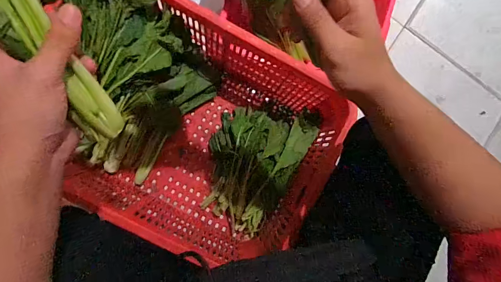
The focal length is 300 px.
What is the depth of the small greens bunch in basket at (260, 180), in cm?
75.3
